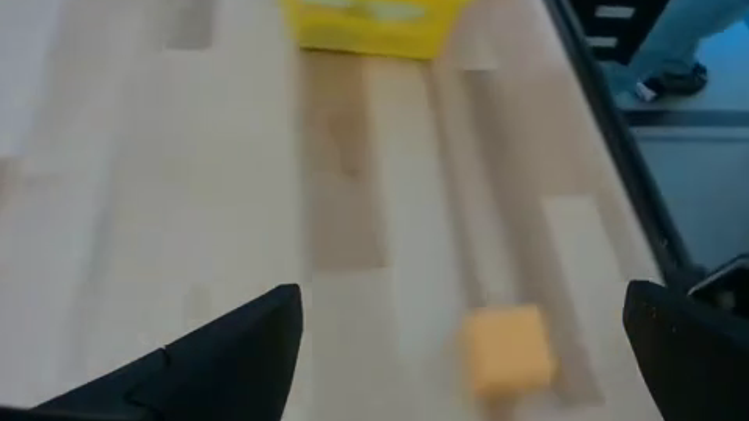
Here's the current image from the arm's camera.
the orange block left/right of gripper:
Right
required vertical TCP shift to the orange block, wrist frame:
6.4 cm down
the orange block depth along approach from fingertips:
7.1 cm
